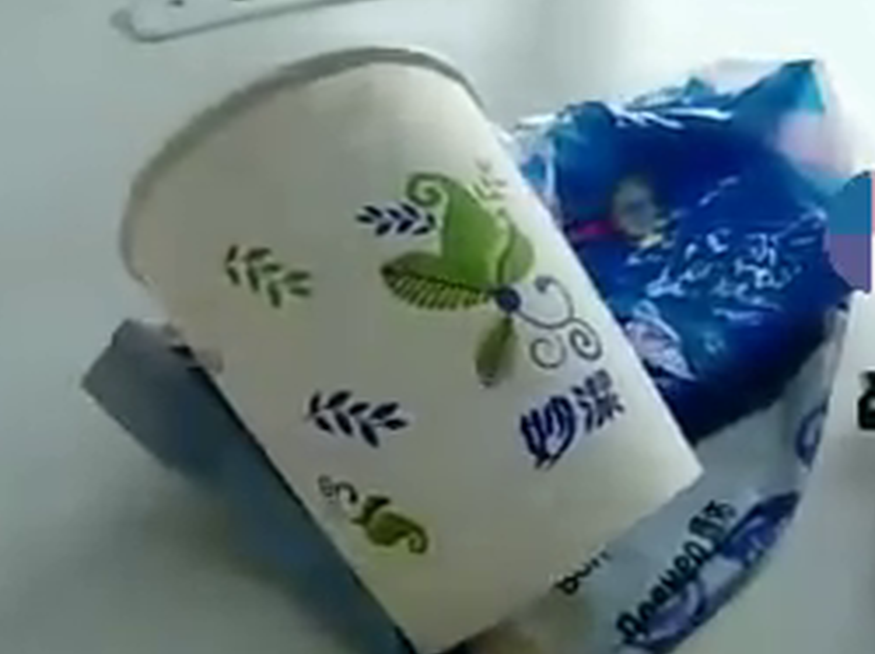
Question: Suppose the blue tissue pack doesn't move. Would the white paper cup have to travel farther from the camera or closer to the camera to reach it?
Answer: farther

Question: Given the blue tissue pack, is the white paper cup left or right of it in the image?
Answer: left

Question: Would the robot find the white paper cup too wide for its fingers, which open to 5 inches?
Answer: no

